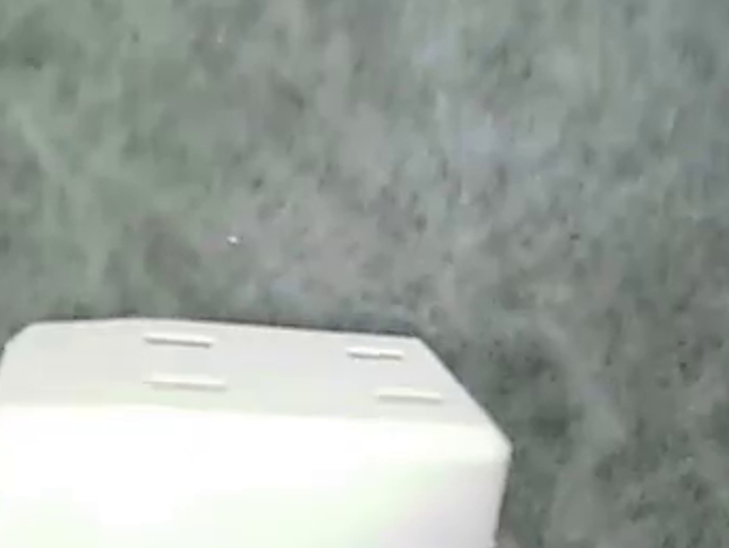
1. Can you tell how far the spot at [212, 246] is from the camera (centimetres)?
11.1 cm
2. The spot at [186, 329] is how far from the camera (centimetres)?
10.7 cm
3. depth of the spot at [399, 22]
Use centimetres.
11.3 cm
4. How far is the spot at [310, 158] from where the picture was taken (centimetres)?
11.2 cm
5. What's the depth to the spot at [589, 502] (centimetres)?
12.6 cm
6. dist the spot at [589, 502] to the spot at [186, 329] (centimetres)?
5.8 cm
7. Depth estimate for the spot at [99, 229], please. Use centimetres.
10.8 cm
